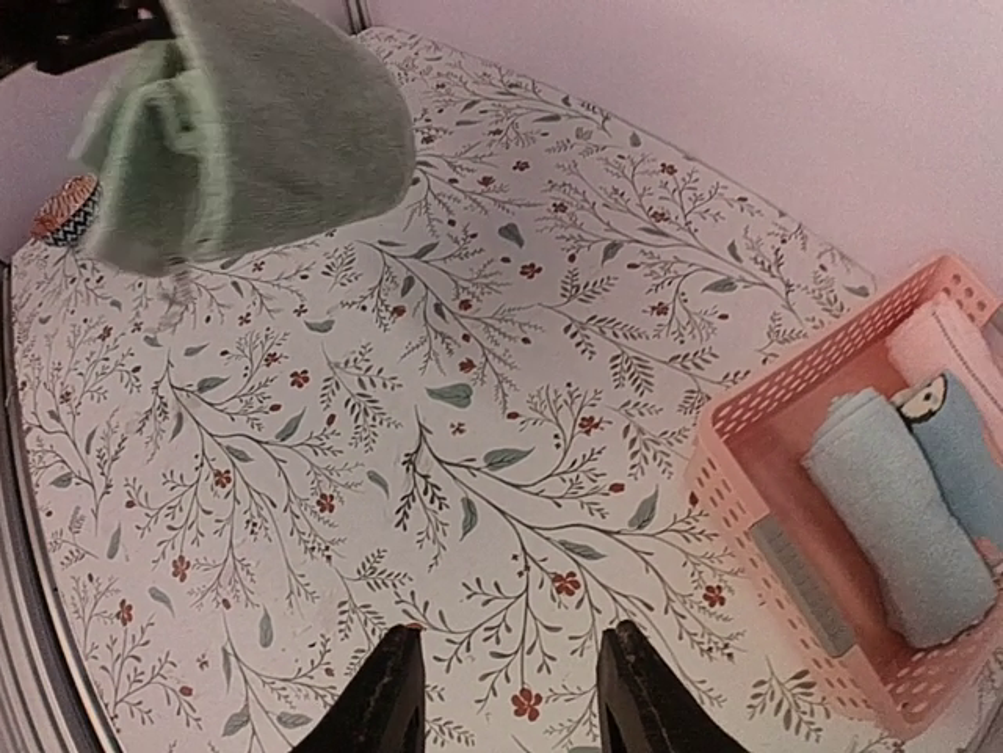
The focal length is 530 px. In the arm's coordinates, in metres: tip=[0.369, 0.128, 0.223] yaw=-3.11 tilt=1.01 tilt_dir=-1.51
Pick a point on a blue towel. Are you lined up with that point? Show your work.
Blue towel: pixel (942, 414)
Spot straight below the gripper: (531, 665)
Gap right in the image: about 0.264 m
Gap up in the image: about 0.104 m
Image right, in the arm's axes = (cos(yaw), sin(yaw)) = (cos(-3.11), sin(-3.11)) = (-1.000, -0.032)
Image up, in the arm's axes = (-sin(yaw), cos(yaw)) = (0.032, -1.000)
Move = gap right * image right + gap up * image up = 0.264 * (-1.000, -0.032) + 0.104 * (0.032, -1.000) = (-0.261, -0.112) m
Target = tip + move = (0.369, 0.128) + (-0.261, -0.112) = (0.108, 0.016) m
Length of the move = sqrt((-0.261)^2 + (-0.112)^2) = 0.284 m
Lined up (within 0.02 m)? 0.284 >= 0.02, so no
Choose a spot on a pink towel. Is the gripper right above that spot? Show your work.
Pink towel: pixel (937, 341)
Spot straight below the gripper: (531, 665)
Gap right in the image: about 0.302 m
Gap up in the image: about 0.166 m
Image right, in the arm's axes = (cos(yaw), sin(yaw)) = (cos(-3.11), sin(-3.11)) = (-1.000, -0.032)
Image up, in the arm's axes = (-sin(yaw), cos(yaw)) = (0.032, -1.000)
Move = gap right * image right + gap up * image up = 0.302 * (-1.000, -0.032) + 0.166 * (0.032, -1.000) = (-0.297, -0.176) m
Target = tip + move = (0.369, 0.128) + (-0.297, -0.176) = (0.072, -0.048) m
Length of the move = sqrt((-0.297)^2 + (-0.176)^2) = 0.345 m
Lined up (within 0.02 m)? 0.345 >= 0.02, so no
